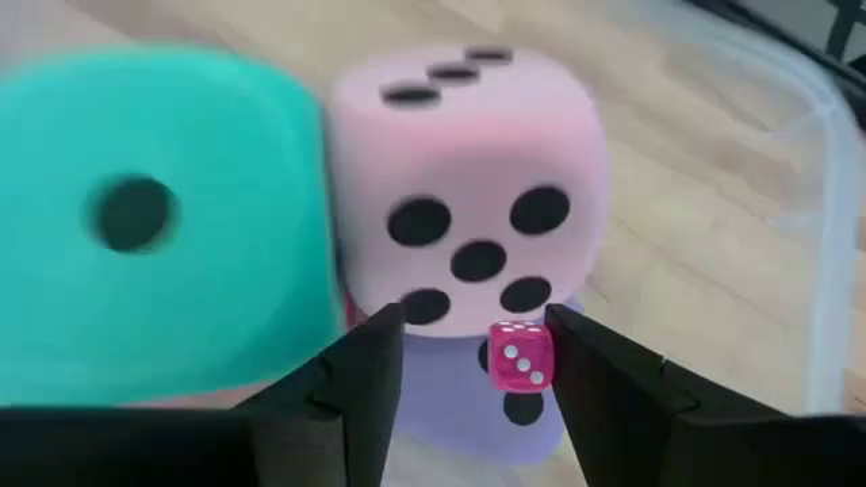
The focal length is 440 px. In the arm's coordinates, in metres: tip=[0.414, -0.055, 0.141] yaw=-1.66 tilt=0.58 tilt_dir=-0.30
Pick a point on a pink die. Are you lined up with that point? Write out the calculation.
Pink die: pixel (466, 203)
Going straight down, the gripper lands at: (456, 322)
Error right in the image ≈ -0.003 m
Error up in the image ≈ 0.029 m
Image right, in the arm's axes = (cos(yaw), sin(yaw)) = (cos(-1.66), sin(-1.66)) = (-0.089, -0.996)
Image up, in the arm's axes = (-sin(yaw), cos(yaw)) = (0.996, -0.089)
Move = error right × image right + error up × image up = -0.003 × (-0.089, -0.996) + 0.029 × (0.996, -0.089) = (0.029, 0.000) m
New position = tip + move = (0.414, -0.055) + (0.029, 0.000) = (0.443, -0.055) m
Distance to move = √(0.029² + 0.000²) = 0.029 m
Lined up (within 0.02 m)? 0.029 ≥ 0.02, so no
